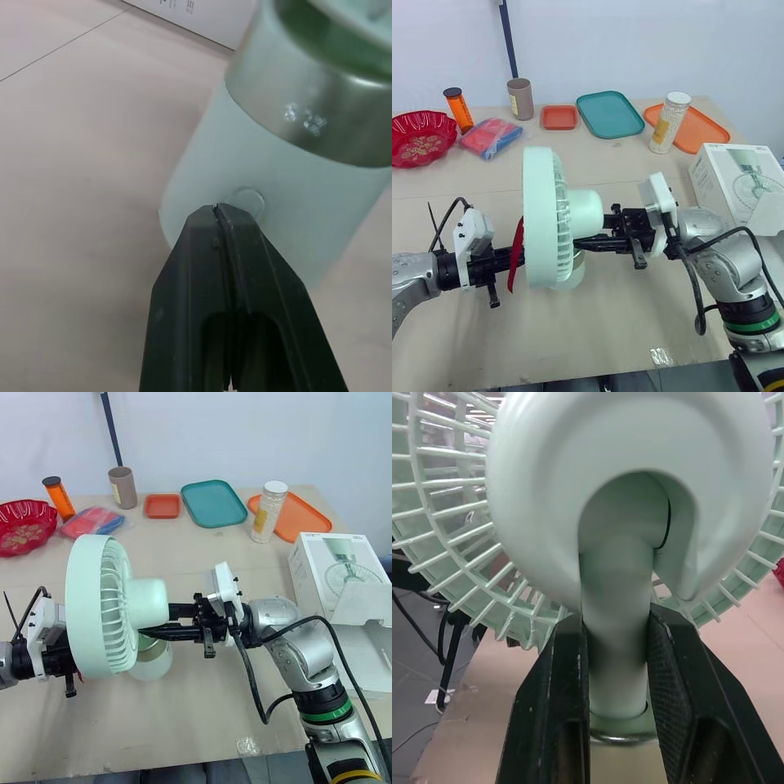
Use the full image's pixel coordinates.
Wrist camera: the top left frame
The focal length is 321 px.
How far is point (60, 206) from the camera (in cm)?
18.8
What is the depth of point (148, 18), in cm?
41.0
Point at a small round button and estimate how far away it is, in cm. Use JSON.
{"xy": [250, 199], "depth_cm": 10.1}
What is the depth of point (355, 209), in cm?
10.5
